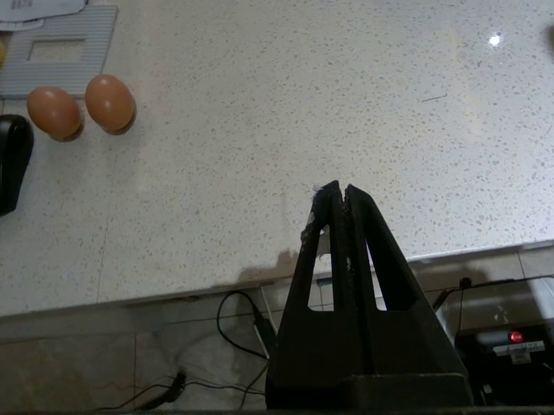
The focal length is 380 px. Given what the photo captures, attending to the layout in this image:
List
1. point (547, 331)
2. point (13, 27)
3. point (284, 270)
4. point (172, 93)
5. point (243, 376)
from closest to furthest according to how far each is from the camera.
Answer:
point (284, 270), point (172, 93), point (13, 27), point (547, 331), point (243, 376)

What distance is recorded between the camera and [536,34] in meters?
0.354

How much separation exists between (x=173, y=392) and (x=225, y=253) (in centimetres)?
107.6

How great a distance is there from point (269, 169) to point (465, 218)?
19.2cm

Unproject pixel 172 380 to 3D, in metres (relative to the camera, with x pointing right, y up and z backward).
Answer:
(-0.340, -0.573, -1.249)

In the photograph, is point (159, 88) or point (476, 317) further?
point (476, 317)

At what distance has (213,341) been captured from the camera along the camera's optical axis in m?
1.255

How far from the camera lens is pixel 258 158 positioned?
15.09 inches

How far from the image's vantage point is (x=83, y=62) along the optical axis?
18.27 inches

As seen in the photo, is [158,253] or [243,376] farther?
[243,376]

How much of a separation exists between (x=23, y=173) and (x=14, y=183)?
16mm

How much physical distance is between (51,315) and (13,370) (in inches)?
50.89

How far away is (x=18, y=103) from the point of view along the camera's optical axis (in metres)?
0.480

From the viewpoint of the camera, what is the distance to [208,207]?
0.381 m

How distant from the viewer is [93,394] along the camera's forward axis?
129.6 centimetres

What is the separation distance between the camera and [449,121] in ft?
1.150

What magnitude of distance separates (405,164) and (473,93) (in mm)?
100

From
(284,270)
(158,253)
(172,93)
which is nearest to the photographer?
(284,270)

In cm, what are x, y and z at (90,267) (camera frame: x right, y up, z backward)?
(-18.7, -6.0, -39.0)

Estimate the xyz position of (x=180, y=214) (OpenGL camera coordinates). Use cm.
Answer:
(-9.6, -0.7, -38.6)

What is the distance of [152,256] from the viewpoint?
380mm

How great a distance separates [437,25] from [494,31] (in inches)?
2.28

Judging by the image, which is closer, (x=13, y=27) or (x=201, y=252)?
(x=201, y=252)
